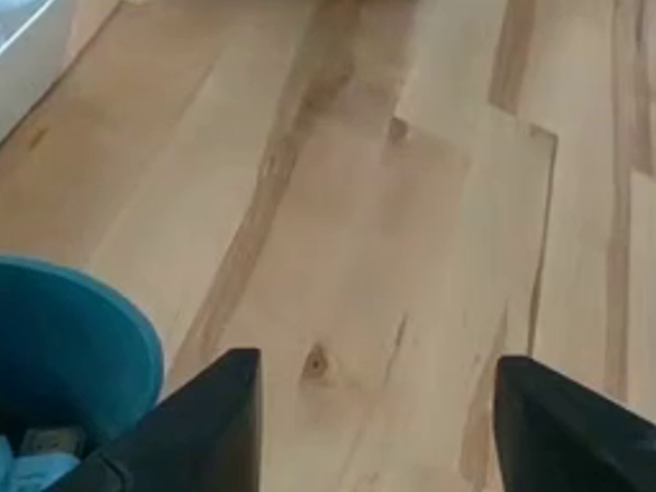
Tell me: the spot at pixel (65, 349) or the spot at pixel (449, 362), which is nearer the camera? the spot at pixel (65, 349)
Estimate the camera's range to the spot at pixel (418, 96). 17.1 inches
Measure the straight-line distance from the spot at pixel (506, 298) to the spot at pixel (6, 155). 8.5 inches
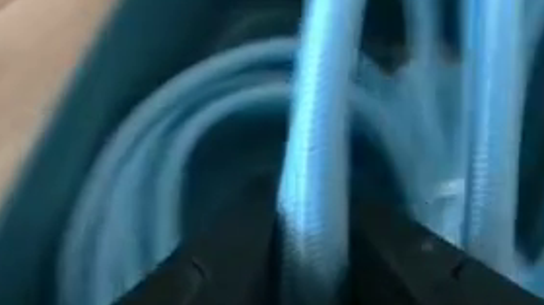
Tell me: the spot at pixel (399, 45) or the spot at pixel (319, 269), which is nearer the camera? the spot at pixel (319, 269)
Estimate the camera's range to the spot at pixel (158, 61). 7.1 inches
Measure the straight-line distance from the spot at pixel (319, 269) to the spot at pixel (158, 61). 4.4 inches
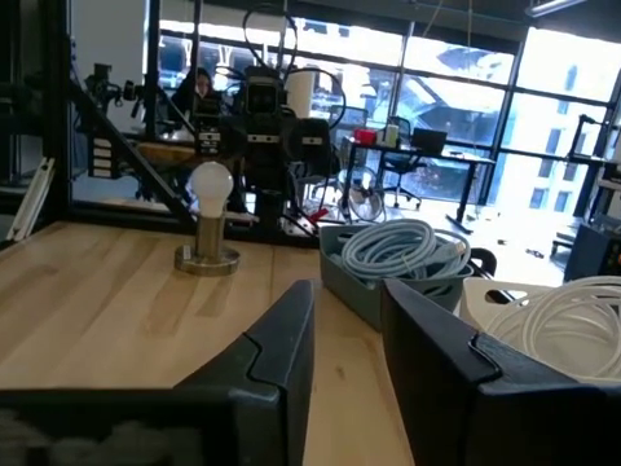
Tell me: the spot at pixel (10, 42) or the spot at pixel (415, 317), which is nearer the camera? the spot at pixel (415, 317)
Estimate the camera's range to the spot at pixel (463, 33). 167.2 inches
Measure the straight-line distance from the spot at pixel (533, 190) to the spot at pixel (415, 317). 198.6 inches
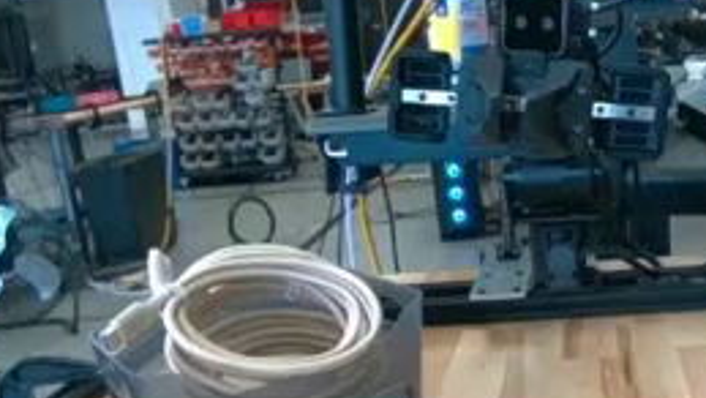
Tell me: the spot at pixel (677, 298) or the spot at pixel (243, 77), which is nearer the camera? the spot at pixel (677, 298)
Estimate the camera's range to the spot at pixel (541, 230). 28.5 inches
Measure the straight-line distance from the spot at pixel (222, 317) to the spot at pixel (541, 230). 10.6 inches
